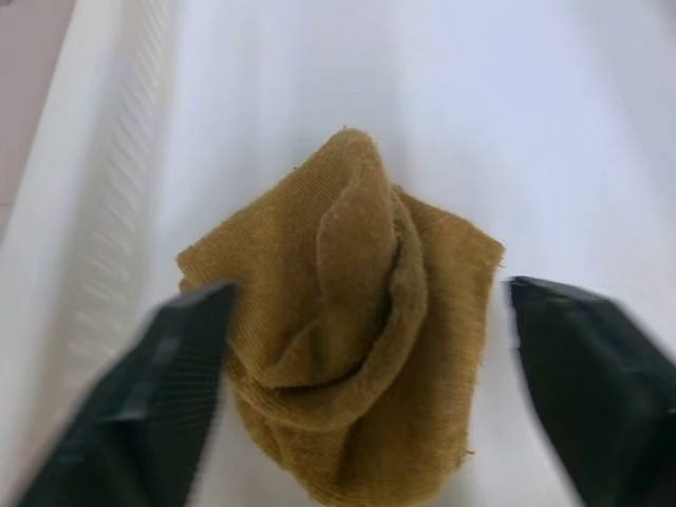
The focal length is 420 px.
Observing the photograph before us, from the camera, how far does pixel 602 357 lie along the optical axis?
0.065m

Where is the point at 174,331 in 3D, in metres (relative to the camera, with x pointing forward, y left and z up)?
(0.071, 0.027, -0.013)

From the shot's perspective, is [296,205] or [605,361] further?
[296,205]

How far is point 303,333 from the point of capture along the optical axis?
0.094 m

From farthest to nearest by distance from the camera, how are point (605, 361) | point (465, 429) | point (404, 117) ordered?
point (404, 117)
point (465, 429)
point (605, 361)

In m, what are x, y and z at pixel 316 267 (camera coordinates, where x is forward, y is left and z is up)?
(0.103, 0.004, -0.003)

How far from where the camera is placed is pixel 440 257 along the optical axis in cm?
10.1

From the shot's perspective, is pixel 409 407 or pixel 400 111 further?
pixel 400 111

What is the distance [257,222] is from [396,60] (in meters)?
0.097

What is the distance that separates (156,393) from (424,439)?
54mm

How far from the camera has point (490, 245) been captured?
0.344 feet

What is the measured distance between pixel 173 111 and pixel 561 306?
0.147 m

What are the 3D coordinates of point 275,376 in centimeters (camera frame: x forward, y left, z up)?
(9.0, 1.2, -2.7)

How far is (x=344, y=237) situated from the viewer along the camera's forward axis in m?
0.091

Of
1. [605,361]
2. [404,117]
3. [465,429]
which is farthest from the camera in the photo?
[404,117]

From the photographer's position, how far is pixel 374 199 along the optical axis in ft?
0.306

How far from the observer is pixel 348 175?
103 mm

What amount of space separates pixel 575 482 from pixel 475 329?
0.034m

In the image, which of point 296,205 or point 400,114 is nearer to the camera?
point 296,205

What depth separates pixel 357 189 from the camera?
0.307ft

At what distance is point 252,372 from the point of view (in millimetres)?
92

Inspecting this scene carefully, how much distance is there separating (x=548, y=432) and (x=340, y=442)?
0.041 metres
